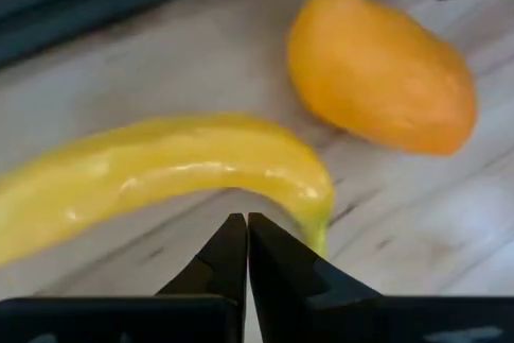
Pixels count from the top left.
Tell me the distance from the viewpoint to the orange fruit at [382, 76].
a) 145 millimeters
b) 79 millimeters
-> a)
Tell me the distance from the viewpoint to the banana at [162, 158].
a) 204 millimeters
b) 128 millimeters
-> b)
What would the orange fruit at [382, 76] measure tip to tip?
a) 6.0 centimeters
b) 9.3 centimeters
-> b)
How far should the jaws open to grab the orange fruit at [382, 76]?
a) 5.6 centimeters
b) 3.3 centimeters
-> a)
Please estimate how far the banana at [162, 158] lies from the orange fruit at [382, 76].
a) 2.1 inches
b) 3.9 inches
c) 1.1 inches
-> b)
